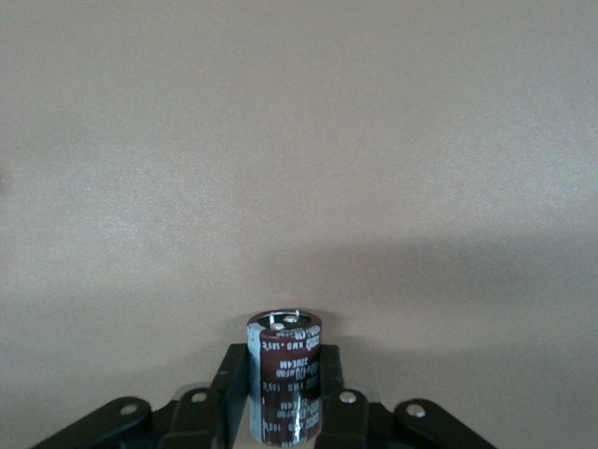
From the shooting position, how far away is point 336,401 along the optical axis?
0.378 feet

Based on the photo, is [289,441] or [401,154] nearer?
[289,441]

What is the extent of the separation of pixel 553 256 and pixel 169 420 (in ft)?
0.566

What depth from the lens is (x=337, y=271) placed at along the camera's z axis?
0.178 meters

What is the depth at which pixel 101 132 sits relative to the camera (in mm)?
184

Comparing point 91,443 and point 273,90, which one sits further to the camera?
point 273,90

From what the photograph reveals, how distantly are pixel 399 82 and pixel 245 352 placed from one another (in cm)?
13.8

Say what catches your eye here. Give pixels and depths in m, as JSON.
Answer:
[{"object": "capacitor", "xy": [284, 355], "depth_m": 0.144}]

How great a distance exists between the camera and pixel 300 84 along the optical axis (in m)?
0.182

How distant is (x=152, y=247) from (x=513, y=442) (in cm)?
18.9

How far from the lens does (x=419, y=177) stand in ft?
0.587

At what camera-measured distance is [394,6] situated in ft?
0.598

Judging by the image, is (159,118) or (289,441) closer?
(289,441)

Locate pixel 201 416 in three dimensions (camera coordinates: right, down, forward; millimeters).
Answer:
(-27, 54, 108)

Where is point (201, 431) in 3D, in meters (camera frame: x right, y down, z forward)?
(-0.024, 0.052, 0.096)

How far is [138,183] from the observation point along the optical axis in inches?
7.19

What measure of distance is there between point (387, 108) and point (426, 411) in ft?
0.424

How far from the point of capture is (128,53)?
18.5cm
